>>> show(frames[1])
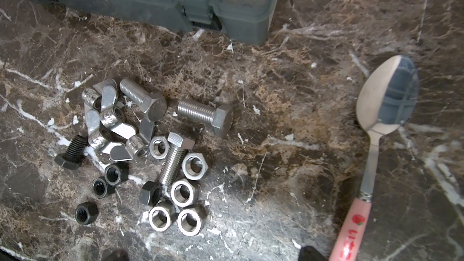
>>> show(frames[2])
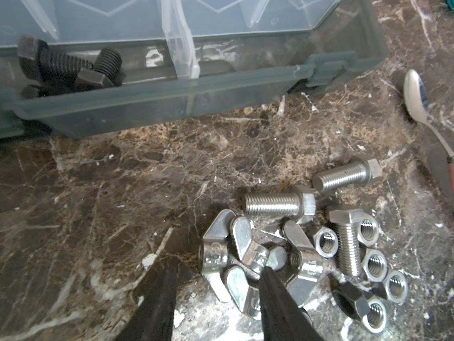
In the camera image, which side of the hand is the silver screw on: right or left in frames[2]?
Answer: right
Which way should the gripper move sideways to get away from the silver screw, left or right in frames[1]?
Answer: right
